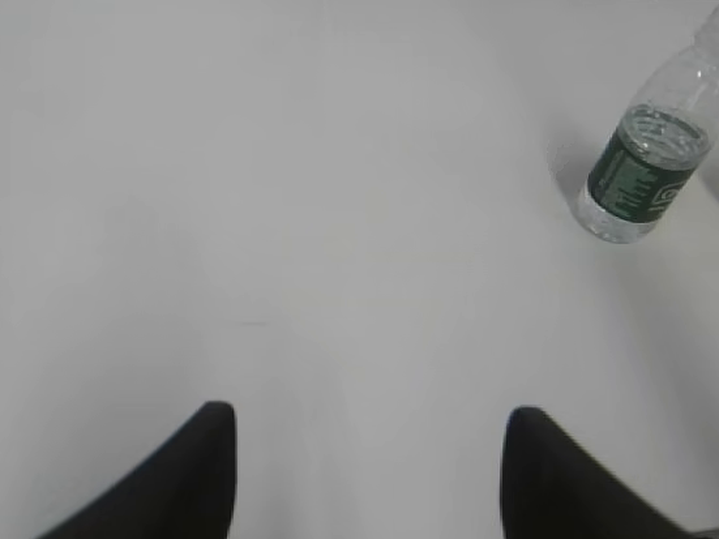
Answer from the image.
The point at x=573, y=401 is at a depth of 38.7cm.
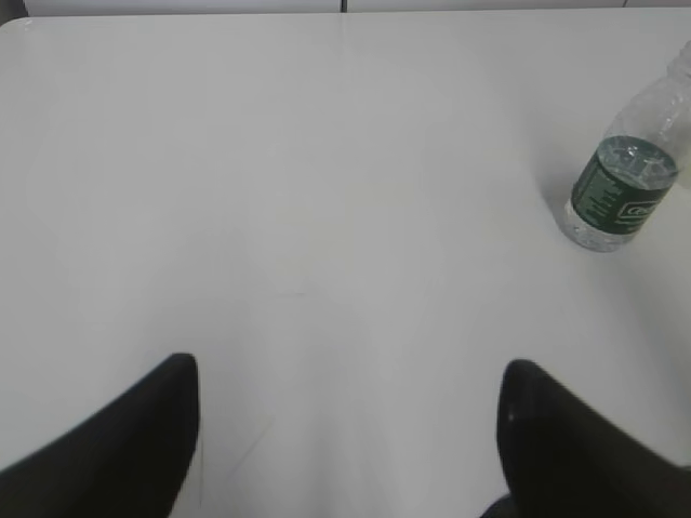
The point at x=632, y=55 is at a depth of 63.3cm.
